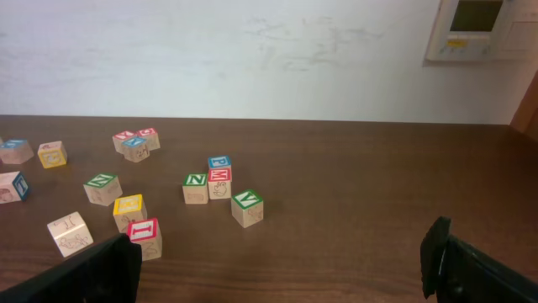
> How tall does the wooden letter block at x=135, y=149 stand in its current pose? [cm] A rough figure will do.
3
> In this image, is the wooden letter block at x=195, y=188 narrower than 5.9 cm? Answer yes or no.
yes
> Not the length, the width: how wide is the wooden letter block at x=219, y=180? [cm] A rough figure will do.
3
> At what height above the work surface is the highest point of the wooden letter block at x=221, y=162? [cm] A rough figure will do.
3
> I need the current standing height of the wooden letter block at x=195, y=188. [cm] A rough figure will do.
3
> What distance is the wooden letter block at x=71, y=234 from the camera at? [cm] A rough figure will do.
29
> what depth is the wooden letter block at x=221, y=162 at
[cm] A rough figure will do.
41
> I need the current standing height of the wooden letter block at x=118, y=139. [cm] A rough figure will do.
3
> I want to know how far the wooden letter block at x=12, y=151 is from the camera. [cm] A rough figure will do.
44
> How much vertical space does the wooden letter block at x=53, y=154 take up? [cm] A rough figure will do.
3
